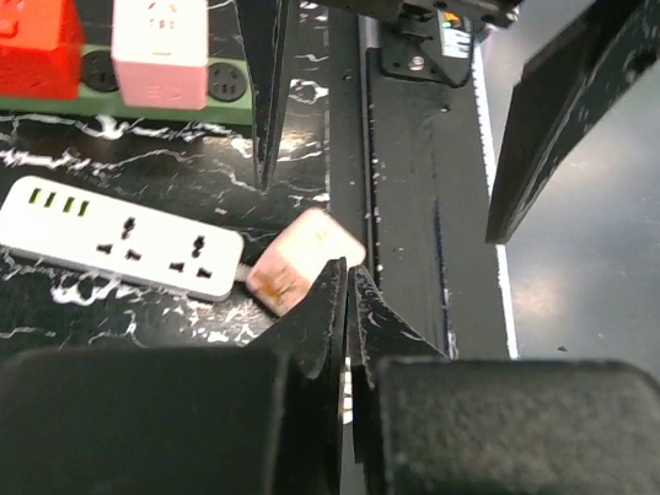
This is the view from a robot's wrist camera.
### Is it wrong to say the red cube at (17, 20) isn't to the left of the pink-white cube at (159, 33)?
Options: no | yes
yes

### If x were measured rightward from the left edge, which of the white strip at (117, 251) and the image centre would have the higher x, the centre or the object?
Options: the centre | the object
the centre

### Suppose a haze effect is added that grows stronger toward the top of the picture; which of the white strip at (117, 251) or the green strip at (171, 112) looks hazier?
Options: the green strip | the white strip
the green strip

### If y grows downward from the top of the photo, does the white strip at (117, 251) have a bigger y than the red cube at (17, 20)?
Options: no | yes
yes

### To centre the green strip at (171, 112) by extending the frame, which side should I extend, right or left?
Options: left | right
left

